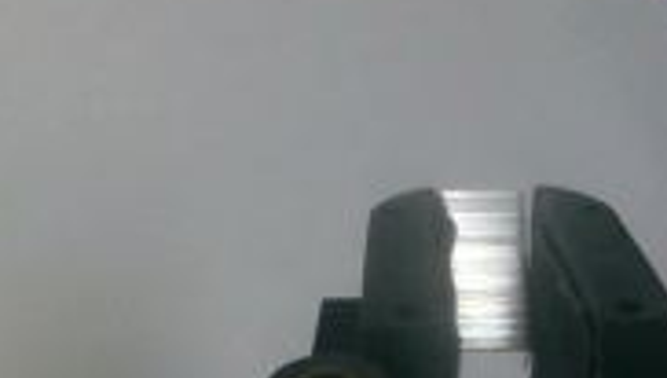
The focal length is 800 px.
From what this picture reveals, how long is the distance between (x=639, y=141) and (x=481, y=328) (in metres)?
0.100

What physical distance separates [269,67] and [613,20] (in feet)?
0.293

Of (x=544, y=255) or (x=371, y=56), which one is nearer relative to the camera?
(x=544, y=255)

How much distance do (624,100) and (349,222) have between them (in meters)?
0.072

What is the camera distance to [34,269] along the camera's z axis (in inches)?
7.12

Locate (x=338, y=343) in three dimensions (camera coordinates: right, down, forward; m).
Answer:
(0.001, 0.017, 0.086)

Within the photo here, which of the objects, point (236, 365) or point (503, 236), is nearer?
point (503, 236)

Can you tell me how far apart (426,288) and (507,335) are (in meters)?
0.016

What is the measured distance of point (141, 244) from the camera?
18.1 centimetres

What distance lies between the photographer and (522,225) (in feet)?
0.353

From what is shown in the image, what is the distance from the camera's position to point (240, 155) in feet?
0.628

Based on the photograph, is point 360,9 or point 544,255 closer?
point 544,255

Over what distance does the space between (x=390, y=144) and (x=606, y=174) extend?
0.164ft

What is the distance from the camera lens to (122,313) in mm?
171

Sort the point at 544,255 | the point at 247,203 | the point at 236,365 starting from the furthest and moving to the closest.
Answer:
the point at 247,203 > the point at 236,365 > the point at 544,255

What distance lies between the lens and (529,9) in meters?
0.206

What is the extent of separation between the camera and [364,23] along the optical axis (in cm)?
21.1

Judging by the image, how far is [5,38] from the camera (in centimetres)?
22.8

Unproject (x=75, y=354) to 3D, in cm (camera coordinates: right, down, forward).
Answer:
(-5.2, 3.4, 16.7)

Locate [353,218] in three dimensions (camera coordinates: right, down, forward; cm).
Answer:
(0.5, 0.7, 17.6)

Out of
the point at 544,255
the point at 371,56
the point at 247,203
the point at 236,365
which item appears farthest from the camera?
the point at 371,56

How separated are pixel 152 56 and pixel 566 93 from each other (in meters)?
0.107

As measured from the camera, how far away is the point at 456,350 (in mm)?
79
